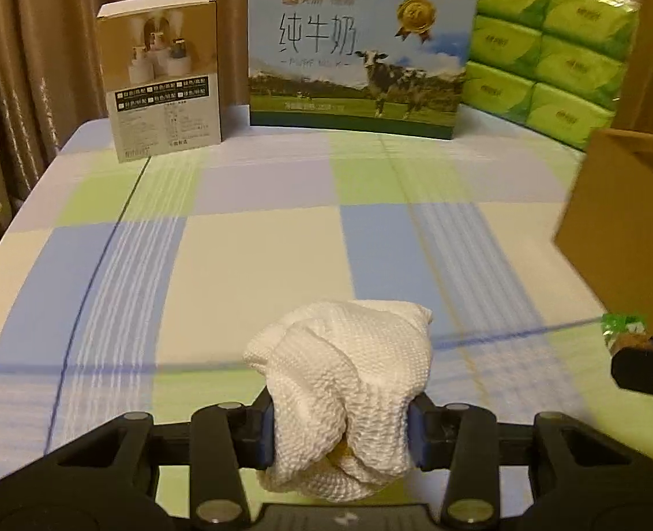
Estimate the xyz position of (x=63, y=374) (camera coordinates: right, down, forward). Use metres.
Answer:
(-0.186, 0.074, 0.256)

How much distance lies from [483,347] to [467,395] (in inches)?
1.78

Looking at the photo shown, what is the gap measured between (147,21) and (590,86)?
0.576m

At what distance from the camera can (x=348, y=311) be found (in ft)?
0.475

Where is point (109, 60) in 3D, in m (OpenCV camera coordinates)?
(-0.236, -0.222, 0.386)

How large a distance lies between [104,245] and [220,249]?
112 mm

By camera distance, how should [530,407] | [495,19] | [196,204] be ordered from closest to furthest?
[530,407]
[196,204]
[495,19]

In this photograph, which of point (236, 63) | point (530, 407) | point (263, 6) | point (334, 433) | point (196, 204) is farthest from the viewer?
point (236, 63)

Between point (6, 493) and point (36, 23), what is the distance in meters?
1.501

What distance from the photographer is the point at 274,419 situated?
0.116 meters

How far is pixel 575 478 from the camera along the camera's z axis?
0.200 ft

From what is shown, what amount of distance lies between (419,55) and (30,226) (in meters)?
0.479

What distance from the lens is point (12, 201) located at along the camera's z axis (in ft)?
4.123

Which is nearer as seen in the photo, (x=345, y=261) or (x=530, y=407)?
(x=530, y=407)

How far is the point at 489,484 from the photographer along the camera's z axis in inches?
2.58

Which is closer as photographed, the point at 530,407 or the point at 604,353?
the point at 530,407

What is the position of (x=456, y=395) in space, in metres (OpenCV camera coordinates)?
(0.084, 0.084, 0.261)

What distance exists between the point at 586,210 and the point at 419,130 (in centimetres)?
26.6

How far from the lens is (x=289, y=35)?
0.463m

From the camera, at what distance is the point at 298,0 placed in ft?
1.424

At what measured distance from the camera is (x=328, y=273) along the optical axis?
34.3 cm

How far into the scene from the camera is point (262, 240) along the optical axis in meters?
0.369

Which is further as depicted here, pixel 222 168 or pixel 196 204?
pixel 222 168
